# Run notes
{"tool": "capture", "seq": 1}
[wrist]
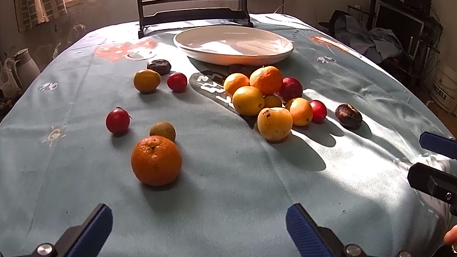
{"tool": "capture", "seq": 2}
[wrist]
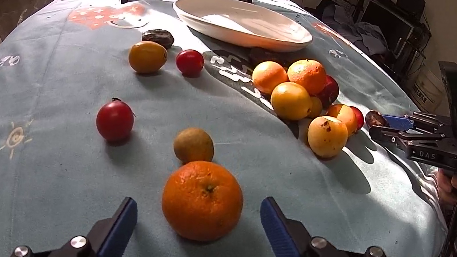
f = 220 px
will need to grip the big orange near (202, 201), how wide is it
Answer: 4.2 centimetres
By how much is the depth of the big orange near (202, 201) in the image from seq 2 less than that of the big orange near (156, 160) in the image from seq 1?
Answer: 7.1 centimetres
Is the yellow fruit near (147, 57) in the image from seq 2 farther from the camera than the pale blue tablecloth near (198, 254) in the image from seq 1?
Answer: yep
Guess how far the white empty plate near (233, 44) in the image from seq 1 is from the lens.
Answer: 45.9 centimetres
